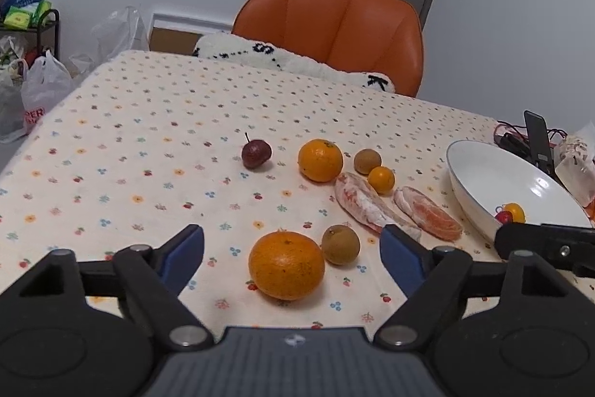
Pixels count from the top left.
[request] Which wording, closer to or farther from, turns 'the brown fruit near [340, 244] is ___ the lens than the orange chair near [331, 31]' into a correct statement?
[reply] closer to
[request] In 'the orange chair near [331, 31] is ___ the camera than the brown fruit near [340, 244]', which phrase, farther from or closer to, would make the sentence right?
[reply] farther from
